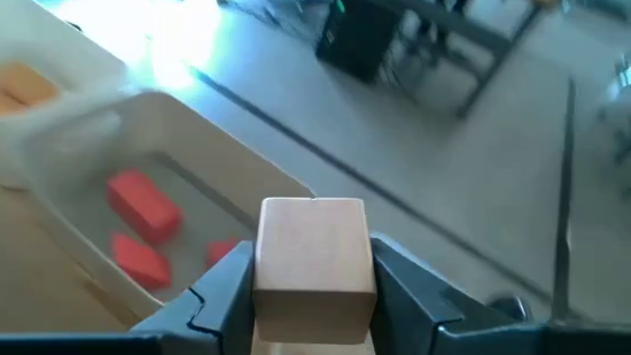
Question: Which item is narrower across in real life, the red block at <145, 208> or the pale wooden cube at <313, 271>?
Answer: pale wooden cube

Question: relative to the pale wooden cube at <313, 271>, is the red block at <145, 208> left or right in the picture?
Answer: left

Question: For the red block at <145, 208> to reach the pale wooden cube at <313, 271>, which depth direction relative to the camera is needed: farther or closer?
Answer: closer

